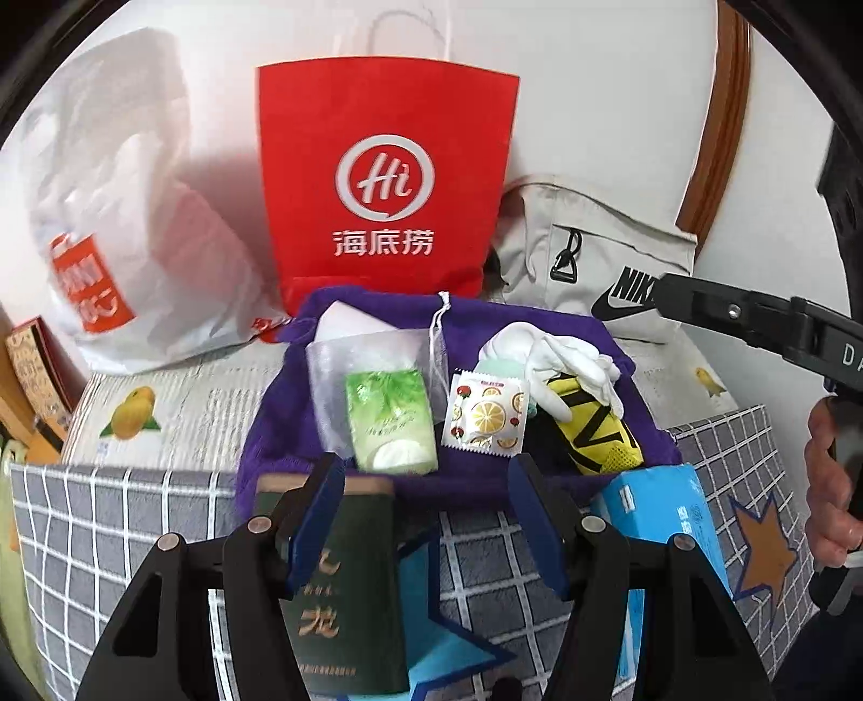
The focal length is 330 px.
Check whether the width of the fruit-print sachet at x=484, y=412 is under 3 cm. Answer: No.
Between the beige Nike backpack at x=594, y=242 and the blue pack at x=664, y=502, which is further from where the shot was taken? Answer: It would be the beige Nike backpack.
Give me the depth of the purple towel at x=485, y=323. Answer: Close to 35.0 cm.
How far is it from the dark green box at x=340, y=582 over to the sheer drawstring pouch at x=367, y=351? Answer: 15.6 cm or so.
